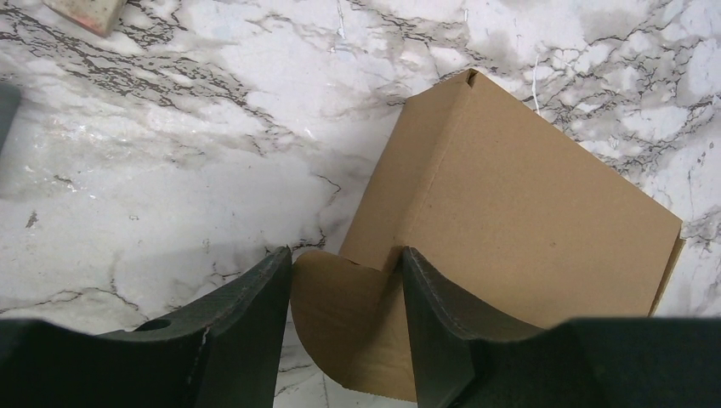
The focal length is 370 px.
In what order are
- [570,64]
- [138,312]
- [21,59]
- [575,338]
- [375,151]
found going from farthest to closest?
[570,64]
[375,151]
[138,312]
[21,59]
[575,338]

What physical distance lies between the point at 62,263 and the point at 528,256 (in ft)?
0.662

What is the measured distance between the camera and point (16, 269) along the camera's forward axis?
14.4 centimetres

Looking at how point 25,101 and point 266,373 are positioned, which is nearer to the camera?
point 266,373

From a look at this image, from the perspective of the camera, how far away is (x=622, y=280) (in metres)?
0.200

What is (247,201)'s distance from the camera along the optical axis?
0.568ft

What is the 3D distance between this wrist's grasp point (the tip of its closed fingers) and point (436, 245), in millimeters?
38

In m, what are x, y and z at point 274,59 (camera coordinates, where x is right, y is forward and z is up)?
(-0.041, 0.169, 0.069)

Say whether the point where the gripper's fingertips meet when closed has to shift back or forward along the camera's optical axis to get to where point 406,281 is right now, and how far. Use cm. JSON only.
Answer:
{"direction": "back", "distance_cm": 1.8}

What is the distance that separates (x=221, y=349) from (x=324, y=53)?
0.147m

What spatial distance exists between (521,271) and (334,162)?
0.104 meters

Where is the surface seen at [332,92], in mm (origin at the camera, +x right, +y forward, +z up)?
(-16, 181, 57)

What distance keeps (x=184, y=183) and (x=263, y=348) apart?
9.3cm

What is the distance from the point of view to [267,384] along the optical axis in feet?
0.357

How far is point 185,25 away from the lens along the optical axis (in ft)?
0.506

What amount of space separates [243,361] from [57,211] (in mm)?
117

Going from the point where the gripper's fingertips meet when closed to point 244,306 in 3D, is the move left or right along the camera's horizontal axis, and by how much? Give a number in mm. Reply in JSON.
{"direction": "left", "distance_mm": 21}

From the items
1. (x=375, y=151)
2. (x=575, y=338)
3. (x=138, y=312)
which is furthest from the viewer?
(x=375, y=151)

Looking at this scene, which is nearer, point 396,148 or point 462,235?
point 462,235

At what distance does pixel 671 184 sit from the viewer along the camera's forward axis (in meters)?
0.292

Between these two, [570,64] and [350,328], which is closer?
[350,328]

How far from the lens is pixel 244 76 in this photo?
16.5 cm

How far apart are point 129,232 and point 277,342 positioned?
0.087 m

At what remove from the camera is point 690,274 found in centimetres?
31.8

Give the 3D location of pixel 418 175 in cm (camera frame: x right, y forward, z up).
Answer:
(2.2, 15.2, 1.3)

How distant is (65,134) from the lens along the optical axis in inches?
5.66

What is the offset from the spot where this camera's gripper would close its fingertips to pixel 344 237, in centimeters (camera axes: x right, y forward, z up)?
(-0.3, 4.4, 0.3)
